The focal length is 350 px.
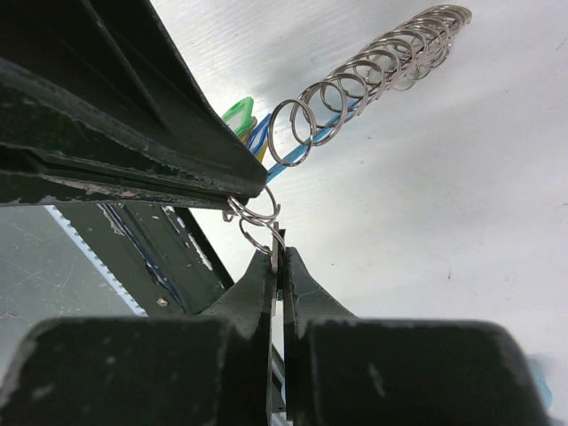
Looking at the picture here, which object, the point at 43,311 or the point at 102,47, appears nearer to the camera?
the point at 102,47

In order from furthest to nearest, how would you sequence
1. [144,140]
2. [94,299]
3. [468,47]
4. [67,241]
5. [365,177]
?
[94,299], [67,241], [365,177], [468,47], [144,140]

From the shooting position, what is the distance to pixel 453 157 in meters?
0.262

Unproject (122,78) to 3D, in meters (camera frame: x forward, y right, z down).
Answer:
(0.082, -0.038, -0.032)

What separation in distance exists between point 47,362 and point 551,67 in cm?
29.3

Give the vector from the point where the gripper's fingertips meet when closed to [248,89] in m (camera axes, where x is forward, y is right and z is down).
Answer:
(0.105, -0.025, -0.109)

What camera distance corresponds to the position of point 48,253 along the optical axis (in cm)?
37.0

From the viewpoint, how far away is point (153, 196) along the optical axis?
91 mm

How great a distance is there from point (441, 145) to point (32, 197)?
0.257m

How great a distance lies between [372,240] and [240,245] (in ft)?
0.405

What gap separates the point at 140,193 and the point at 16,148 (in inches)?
1.09

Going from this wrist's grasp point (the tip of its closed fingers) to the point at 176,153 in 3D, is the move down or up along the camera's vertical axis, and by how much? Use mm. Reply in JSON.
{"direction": "up", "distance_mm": 31}

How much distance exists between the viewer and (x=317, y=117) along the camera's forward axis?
0.851ft

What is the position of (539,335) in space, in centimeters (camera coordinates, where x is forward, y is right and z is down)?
(34.7, 25.9, 12.2)

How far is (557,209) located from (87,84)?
0.329 metres

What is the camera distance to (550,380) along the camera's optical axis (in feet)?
1.249

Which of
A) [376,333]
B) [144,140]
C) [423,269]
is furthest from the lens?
[423,269]

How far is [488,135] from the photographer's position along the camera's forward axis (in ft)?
0.820

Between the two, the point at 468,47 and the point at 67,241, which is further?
the point at 67,241

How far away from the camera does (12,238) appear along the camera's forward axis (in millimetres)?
365

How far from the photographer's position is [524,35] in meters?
0.215

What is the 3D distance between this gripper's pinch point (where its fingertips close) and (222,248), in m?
0.200

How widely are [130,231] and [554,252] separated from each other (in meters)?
0.385

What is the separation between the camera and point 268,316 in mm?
78

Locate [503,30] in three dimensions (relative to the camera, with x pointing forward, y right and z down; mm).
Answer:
(215, 138, -115)

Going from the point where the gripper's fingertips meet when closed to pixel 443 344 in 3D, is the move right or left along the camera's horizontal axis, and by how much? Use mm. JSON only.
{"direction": "right", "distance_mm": 17}
